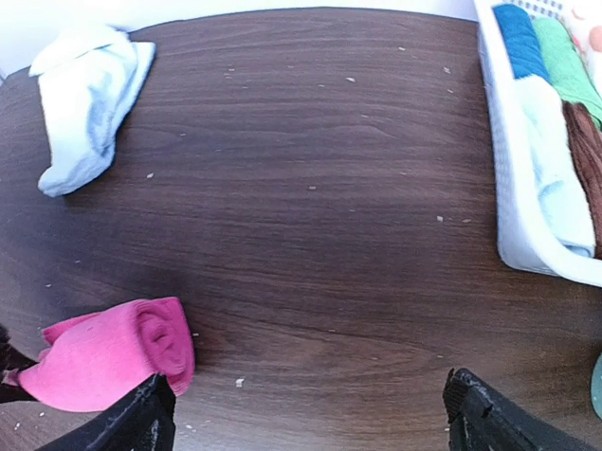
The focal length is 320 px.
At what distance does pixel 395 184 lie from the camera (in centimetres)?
25.6

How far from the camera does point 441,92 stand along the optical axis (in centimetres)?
29.3

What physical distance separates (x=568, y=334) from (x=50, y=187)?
0.504m

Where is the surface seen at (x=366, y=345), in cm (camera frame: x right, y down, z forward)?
(4.5, 8.3, 21.0)

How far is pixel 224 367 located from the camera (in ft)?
0.699

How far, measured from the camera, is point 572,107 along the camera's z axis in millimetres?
186

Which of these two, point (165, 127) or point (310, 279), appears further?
point (165, 127)

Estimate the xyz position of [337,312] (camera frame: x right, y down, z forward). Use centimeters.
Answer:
(2.5, 6.1, 22.2)

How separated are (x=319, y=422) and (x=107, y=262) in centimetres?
22.3

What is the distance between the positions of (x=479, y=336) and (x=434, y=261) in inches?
2.67

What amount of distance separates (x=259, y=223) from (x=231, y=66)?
0.206 meters

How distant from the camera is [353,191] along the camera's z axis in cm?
25.7

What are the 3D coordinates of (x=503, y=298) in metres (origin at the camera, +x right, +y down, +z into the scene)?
(0.156, 0.057, 0.209)

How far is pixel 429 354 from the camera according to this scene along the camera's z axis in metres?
0.202

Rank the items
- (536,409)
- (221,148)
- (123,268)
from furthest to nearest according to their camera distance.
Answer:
(221,148) > (123,268) > (536,409)

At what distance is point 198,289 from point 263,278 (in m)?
0.052

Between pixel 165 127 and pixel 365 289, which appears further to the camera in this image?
pixel 165 127

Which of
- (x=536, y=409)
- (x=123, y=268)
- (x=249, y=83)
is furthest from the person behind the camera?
(x=249, y=83)

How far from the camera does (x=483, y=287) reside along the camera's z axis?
215mm

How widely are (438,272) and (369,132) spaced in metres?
0.138

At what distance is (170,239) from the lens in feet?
0.846

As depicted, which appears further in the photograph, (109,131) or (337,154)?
(109,131)

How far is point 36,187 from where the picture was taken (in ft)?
1.013
